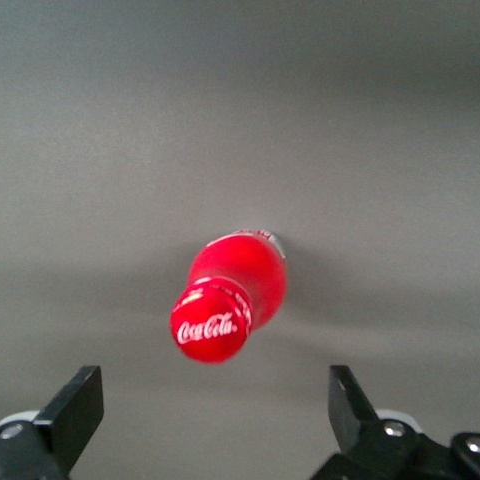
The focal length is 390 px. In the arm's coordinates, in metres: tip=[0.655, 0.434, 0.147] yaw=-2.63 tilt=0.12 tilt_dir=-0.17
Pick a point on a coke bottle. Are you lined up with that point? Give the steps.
Coke bottle: pixel (233, 295)
Going straight down, the gripper lands at: (243, 296)
Offset right in the picture: about 0.012 m (as if seen from straight overhead; perspective puts the point's pixel left of the landing spot)
Offset up in the picture: about 0.036 m
Picture right, in the arm's axes = (cos(yaw), sin(yaw)) = (cos(-2.63), sin(-2.63)) = (-0.872, -0.490)
Picture up, in the arm's axes = (-sin(yaw), cos(yaw)) = (0.490, -0.872)
Move = offset right * picture right + offset up * picture up = 0.012 * (-0.872, -0.490) + 0.036 * (0.490, -0.872) = (0.007, -0.037) m
Target = tip + move = (0.655, 0.434) + (0.007, -0.037) = (0.662, 0.397) m
Length of the move = sqrt(0.007^2 + (-0.037)^2) = 0.038 m
Lined up (within 0.02 m)? 0.038 >= 0.02, so no
